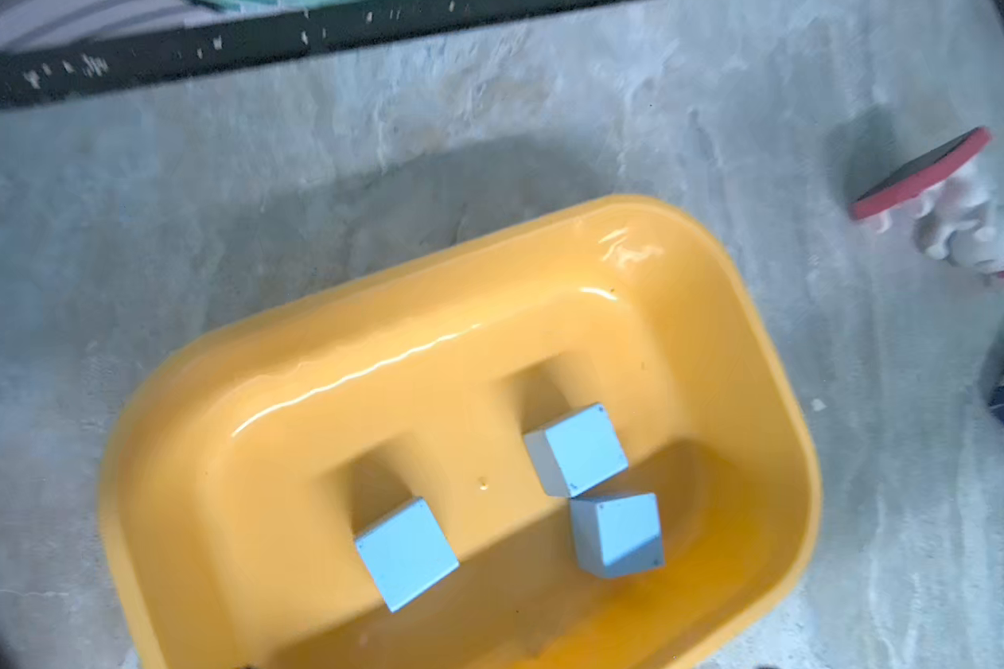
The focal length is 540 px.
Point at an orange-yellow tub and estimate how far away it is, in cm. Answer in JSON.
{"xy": [363, 399], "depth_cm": 23.9}
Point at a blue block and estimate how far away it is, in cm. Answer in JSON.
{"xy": [617, 525], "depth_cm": 23.1}
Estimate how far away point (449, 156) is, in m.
0.274
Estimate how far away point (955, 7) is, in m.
0.411
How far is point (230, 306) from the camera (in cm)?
23.5
